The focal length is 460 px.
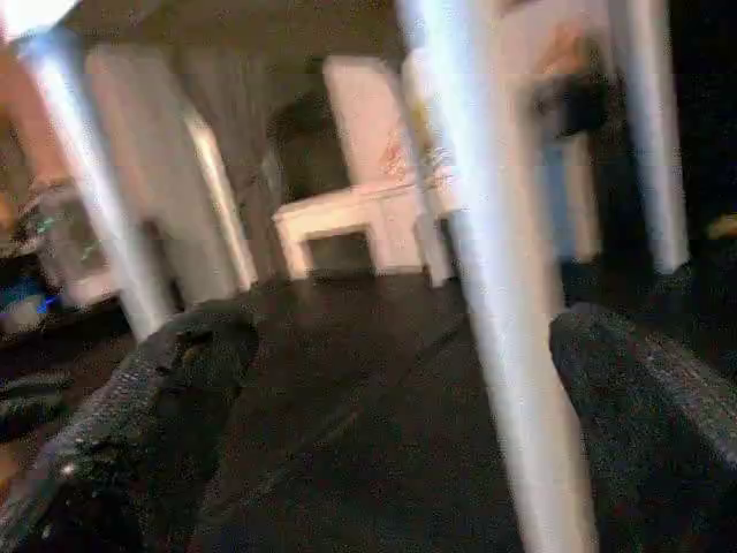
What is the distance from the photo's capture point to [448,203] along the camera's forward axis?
84.5 cm

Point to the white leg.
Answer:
(495, 288)
